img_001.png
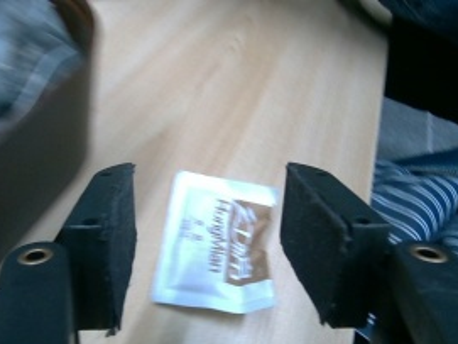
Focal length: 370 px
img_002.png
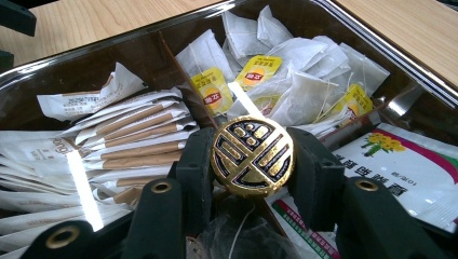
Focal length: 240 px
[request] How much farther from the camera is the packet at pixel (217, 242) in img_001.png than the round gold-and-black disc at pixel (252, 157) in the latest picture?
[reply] 8.9 cm
